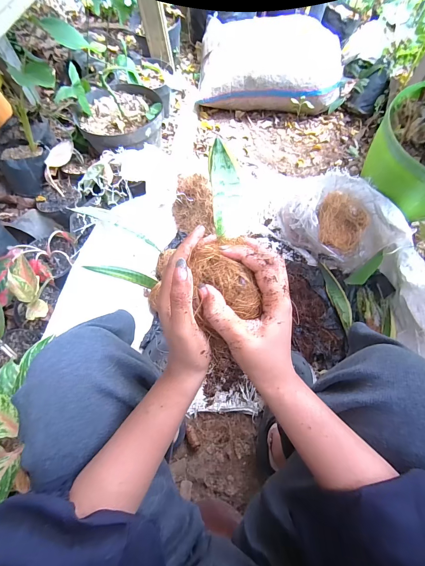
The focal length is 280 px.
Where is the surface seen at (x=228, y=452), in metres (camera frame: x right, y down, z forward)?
(0.040, 0.419, 0.687)

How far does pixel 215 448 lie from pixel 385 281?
2.190 feet

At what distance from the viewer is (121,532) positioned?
232mm

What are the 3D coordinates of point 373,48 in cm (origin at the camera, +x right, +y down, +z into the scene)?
(65.2, -95.1, 112.7)

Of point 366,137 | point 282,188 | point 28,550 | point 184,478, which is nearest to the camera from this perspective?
point 28,550

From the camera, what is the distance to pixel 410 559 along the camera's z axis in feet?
0.70

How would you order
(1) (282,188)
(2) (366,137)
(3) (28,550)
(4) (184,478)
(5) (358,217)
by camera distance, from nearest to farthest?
1. (3) (28,550)
2. (4) (184,478)
3. (5) (358,217)
4. (1) (282,188)
5. (2) (366,137)

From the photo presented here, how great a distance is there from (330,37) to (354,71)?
7.54 inches

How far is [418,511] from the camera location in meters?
0.22

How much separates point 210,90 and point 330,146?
0.53m

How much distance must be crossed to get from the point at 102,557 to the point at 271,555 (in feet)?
0.71

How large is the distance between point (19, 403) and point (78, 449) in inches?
3.11

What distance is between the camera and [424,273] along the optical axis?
0.71 metres

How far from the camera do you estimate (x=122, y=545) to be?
0.752 ft

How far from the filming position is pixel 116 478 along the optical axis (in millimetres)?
256

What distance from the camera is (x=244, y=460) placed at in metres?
0.68

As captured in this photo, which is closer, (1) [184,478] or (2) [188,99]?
(1) [184,478]

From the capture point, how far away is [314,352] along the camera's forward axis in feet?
2.52

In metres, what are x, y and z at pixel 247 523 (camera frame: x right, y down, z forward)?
(0.048, 0.333, 0.384)

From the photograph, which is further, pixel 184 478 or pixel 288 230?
pixel 288 230

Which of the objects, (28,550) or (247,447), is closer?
(28,550)

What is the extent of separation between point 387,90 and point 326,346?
1.01 metres

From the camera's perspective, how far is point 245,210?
1.00m
